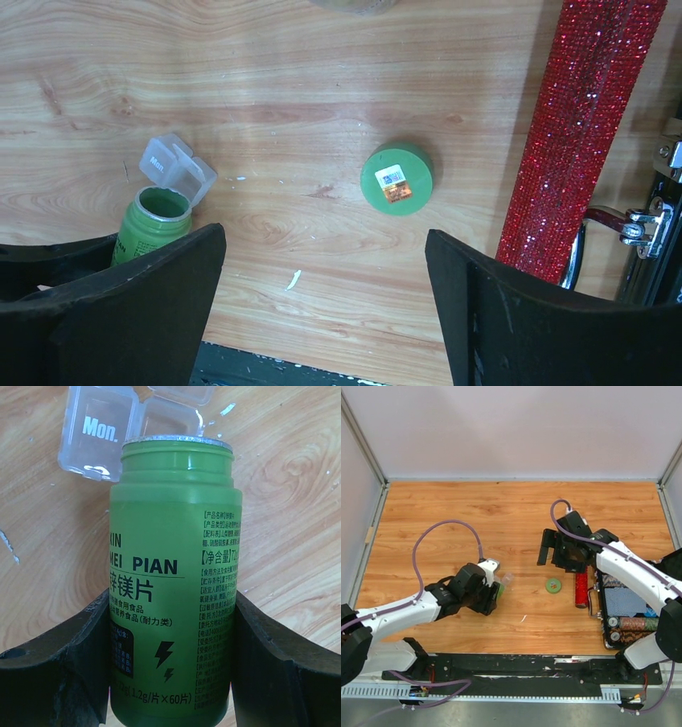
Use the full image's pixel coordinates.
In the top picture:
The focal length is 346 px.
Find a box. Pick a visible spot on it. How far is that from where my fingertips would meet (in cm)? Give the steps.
Where the fingertips would meet: at (323, 232), depth ~ 14.9 cm
Box: at (177, 166), depth ~ 28.4 cm
Forward = object depth - fingertip depth = 28.4 - 14.9 = 13.5 cm
Right of the fingertips ~ -12.6 cm
Down from the fingertips ~ -3.9 cm
Distance = sqrt(forward**2 + right**2 + down**2) = sqrt(13.5**2 + (-12.6)**2 + (-3.9)**2) = 18.9 cm
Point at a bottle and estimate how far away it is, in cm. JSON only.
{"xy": [154, 220], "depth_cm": 25.4}
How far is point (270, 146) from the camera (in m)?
0.273
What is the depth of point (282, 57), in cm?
24.2
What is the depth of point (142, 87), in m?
0.289
